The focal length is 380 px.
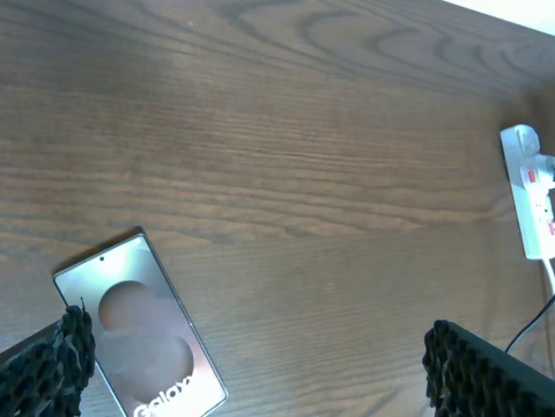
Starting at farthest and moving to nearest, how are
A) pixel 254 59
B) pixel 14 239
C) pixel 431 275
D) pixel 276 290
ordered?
pixel 431 275 → pixel 254 59 → pixel 276 290 → pixel 14 239

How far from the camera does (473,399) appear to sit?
80 millimetres

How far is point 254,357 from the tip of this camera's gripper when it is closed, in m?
0.281

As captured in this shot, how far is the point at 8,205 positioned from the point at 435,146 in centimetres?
49.7

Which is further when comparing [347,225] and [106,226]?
[347,225]

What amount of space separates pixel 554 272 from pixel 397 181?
1.131ft

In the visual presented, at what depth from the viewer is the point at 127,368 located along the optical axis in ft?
0.970

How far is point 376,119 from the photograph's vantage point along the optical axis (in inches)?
18.96

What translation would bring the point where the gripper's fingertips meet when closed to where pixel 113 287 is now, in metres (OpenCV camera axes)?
(-0.128, 0.030, 0.203)

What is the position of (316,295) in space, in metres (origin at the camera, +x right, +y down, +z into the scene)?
(0.040, 0.092, 0.397)

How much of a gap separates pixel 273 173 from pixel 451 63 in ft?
1.221

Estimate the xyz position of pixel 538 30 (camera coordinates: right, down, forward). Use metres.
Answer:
(0.496, -0.338, 0.724)

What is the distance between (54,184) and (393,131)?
0.392m

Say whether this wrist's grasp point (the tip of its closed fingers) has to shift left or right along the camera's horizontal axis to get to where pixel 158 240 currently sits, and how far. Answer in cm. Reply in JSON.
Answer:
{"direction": "left", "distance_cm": 10.2}

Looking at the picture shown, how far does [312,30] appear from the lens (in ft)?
1.502

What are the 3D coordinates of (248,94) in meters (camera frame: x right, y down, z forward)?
(-0.032, -0.121, 0.400)

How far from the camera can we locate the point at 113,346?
294mm

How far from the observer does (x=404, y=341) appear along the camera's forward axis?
441 mm

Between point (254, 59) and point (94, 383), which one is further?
point (254, 59)

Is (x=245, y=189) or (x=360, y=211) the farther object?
(x=360, y=211)

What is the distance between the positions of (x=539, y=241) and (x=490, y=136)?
0.173m

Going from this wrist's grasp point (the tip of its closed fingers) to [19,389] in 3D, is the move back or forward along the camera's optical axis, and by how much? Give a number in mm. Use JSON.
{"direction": "back", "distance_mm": 29}

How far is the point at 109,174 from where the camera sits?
0.321 metres

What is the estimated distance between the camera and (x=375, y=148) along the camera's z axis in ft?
1.547

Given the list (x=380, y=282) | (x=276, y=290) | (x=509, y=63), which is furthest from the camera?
(x=509, y=63)

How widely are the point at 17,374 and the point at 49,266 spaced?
0.848 feet

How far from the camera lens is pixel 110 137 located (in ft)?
1.070
